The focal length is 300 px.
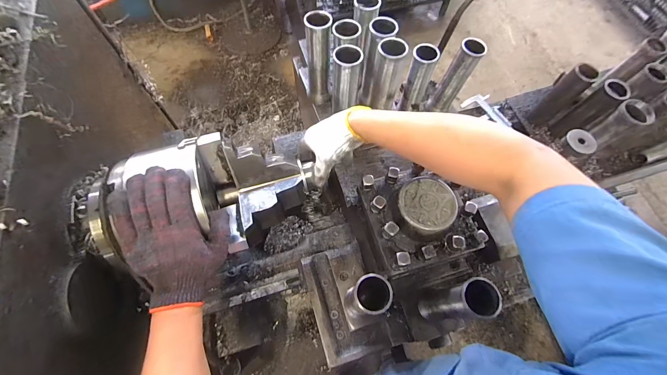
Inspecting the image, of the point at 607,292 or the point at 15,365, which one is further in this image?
the point at 15,365

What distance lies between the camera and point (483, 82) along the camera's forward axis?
192.1 cm

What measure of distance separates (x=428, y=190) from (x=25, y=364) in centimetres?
50.4

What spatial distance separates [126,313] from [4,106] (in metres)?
0.340

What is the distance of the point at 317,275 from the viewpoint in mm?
588

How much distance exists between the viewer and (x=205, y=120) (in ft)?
5.418

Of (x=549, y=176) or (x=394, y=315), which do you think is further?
(x=394, y=315)

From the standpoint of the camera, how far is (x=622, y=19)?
1.982 meters

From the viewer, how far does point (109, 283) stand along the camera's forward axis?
459 mm

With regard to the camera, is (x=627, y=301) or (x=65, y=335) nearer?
(x=627, y=301)

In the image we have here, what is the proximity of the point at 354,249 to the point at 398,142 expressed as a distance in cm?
28.4

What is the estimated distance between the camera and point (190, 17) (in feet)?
6.799

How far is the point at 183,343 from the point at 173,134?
657mm

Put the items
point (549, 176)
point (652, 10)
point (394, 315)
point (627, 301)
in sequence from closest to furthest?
point (627, 301), point (549, 176), point (394, 315), point (652, 10)

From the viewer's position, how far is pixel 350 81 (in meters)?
0.528

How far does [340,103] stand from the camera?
1.880 ft

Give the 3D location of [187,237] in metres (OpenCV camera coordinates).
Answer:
(-0.189, 0.065, 0.385)

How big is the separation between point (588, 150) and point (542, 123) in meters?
0.224

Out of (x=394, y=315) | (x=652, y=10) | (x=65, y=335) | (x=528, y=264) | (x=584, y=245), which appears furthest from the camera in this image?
(x=652, y=10)

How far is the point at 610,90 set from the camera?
0.617 m

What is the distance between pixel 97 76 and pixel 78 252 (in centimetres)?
37.6

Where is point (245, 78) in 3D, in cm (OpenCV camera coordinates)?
(-55.5, -68.6, 186.1)

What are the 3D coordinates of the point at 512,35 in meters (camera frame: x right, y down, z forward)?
(1.240, -1.055, 2.052)
